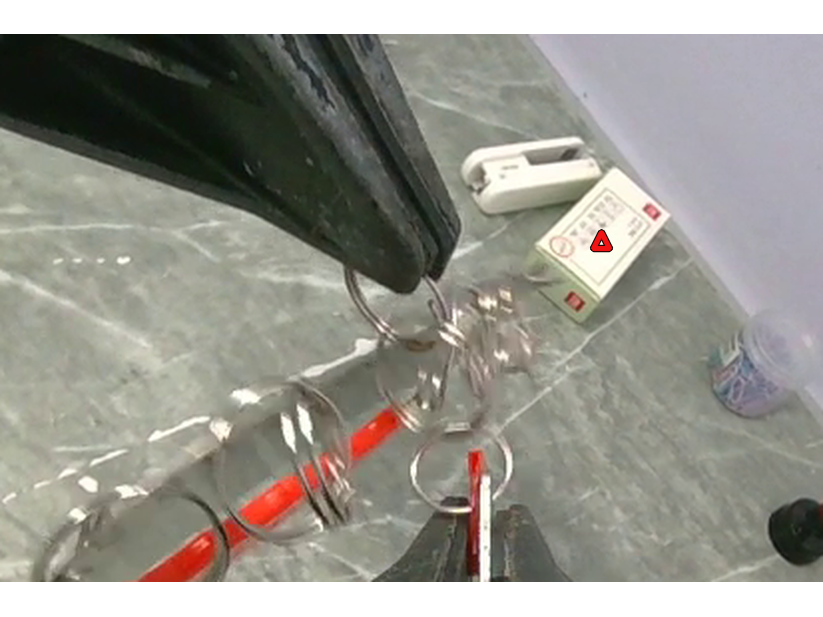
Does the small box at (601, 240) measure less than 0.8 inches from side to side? No.
